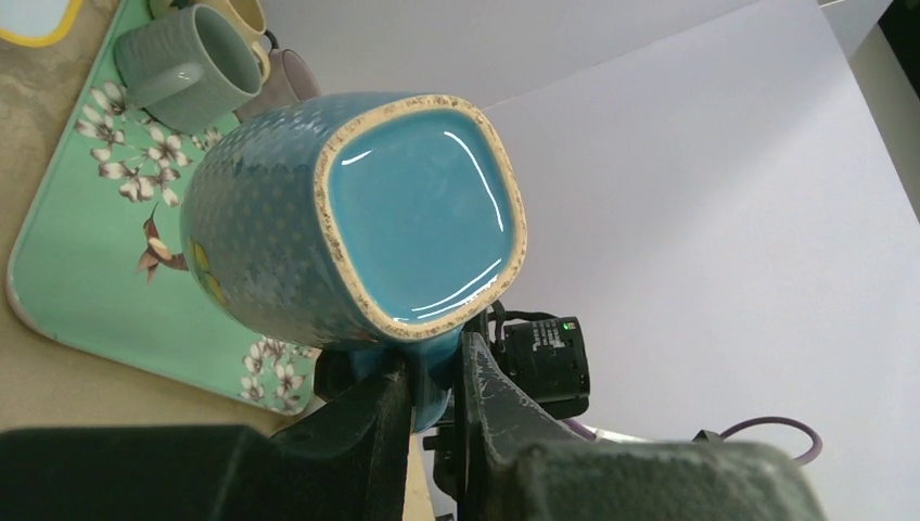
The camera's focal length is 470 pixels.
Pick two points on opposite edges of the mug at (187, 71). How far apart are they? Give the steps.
Real size ≈ 13.4 cm
Edges: (125, 97), (248, 47)
Size in the image = √((248 - 125)² + (97 - 47)²) = 133 px
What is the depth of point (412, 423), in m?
0.12
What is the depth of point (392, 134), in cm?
9.8
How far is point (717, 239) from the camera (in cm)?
78.7
